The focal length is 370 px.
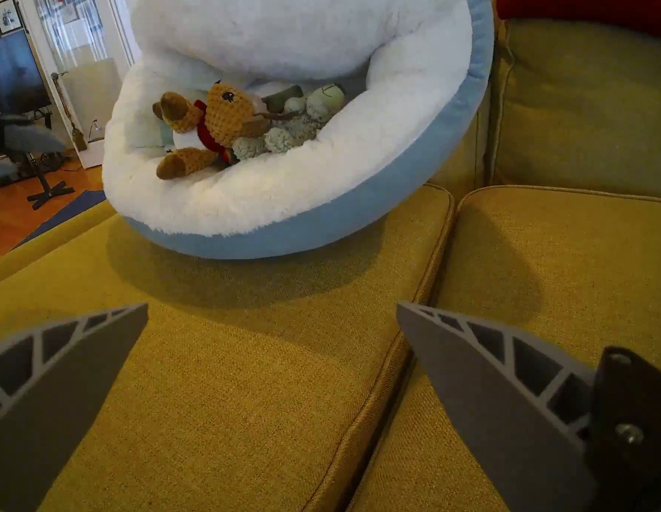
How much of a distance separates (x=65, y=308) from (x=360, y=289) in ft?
1.122

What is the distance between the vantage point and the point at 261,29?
32.0 cm

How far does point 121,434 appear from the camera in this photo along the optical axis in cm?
24.8

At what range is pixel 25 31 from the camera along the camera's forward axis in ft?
8.714

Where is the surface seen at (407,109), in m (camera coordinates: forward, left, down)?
(0.288, -0.065, -0.117)

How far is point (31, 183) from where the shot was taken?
303.3 centimetres

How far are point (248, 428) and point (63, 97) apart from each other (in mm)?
3812

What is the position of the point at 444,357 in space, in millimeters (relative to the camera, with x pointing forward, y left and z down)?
(95, -29, 26)

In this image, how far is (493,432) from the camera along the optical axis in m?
0.077

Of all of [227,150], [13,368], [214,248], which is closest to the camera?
[13,368]

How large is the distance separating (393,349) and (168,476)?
208 mm

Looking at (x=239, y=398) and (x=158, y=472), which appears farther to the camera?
(x=239, y=398)

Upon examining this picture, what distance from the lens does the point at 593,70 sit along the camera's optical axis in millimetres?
436

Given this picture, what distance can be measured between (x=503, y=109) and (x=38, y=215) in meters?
3.088

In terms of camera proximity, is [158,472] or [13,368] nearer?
[13,368]

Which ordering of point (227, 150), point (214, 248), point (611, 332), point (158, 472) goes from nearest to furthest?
point (158, 472), point (611, 332), point (214, 248), point (227, 150)

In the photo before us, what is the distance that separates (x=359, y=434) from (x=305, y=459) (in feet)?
0.161

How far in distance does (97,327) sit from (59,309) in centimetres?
40.5

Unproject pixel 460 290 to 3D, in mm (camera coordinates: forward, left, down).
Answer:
(359, -124, 33)

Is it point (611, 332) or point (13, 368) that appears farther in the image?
point (611, 332)

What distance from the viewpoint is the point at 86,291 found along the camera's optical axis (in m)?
0.403

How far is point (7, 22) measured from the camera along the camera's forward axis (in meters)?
2.778

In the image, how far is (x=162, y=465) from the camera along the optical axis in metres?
0.234
